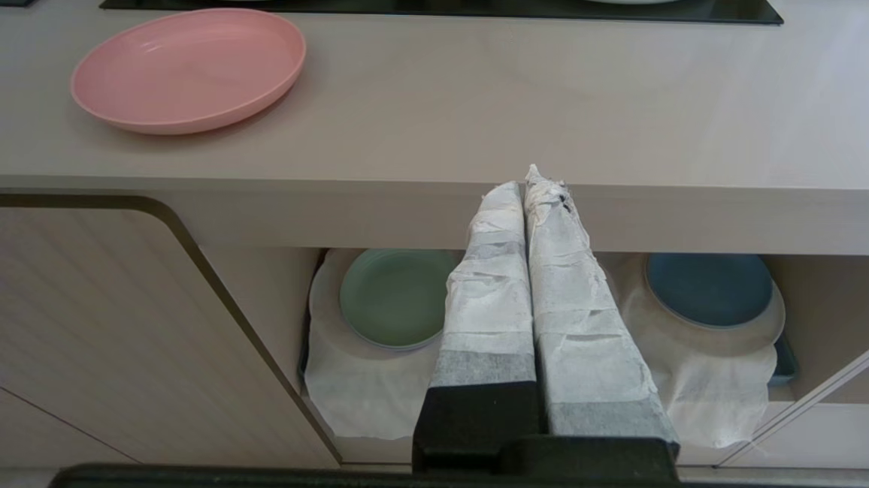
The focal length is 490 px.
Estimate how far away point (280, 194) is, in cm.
39.3
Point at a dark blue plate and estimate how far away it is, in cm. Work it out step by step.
Location: (710, 290)
Edges: (651, 289), (772, 291)
Apparent size = sqrt((772 - 651)^2 + (291 - 289)^2) = 121 px
True size ≈ 19.5 cm
Distance = focal length * true size / apparent size = 490 * 19.5 / 121 = 79.0 cm
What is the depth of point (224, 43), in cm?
50.9
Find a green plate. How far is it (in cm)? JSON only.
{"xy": [395, 296], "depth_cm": 81.1}
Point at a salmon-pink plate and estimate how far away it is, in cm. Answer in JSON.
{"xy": [188, 70], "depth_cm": 47.2}
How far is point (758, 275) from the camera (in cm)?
82.0
